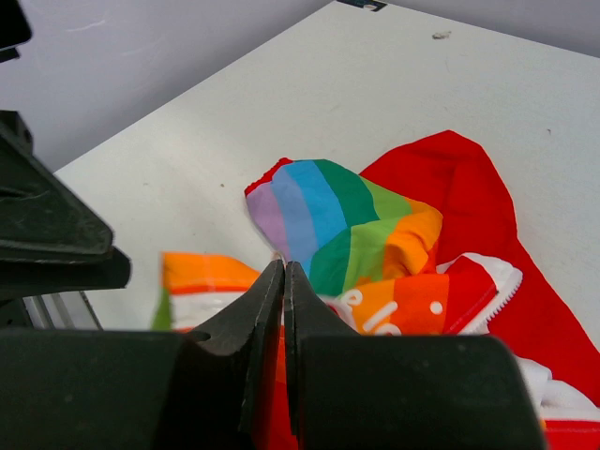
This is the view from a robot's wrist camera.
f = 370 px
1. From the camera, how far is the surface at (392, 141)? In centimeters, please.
Around 47.7 cm.
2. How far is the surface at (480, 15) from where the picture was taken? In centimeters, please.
It's 59.2 cm away.
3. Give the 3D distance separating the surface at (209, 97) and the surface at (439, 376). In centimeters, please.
About 65.8 cm, straight-line.
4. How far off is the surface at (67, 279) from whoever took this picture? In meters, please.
Maybe 0.157 m.
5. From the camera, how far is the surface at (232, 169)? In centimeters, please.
50.4 cm from the camera.
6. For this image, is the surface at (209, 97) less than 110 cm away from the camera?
yes
